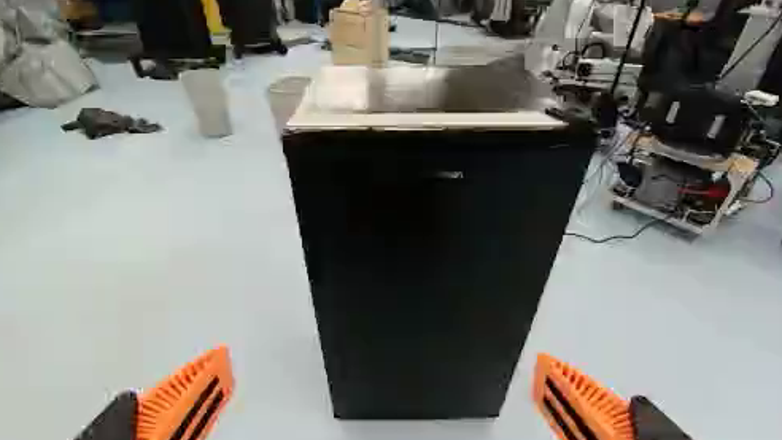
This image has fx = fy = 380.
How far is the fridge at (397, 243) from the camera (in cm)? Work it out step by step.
Physical size ≈ 47.1 cm
Endpoints: (303, 258), (569, 218)
Size in the image = sqrt((569 - 303)^2 + (258 - 218)^2) = 269 px
Distance from the camera = focal length * physical size / size in the image = 380 * 47.1 / 269 = 66.5 cm
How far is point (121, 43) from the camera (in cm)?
510.3
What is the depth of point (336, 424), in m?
1.053
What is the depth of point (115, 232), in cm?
178.3
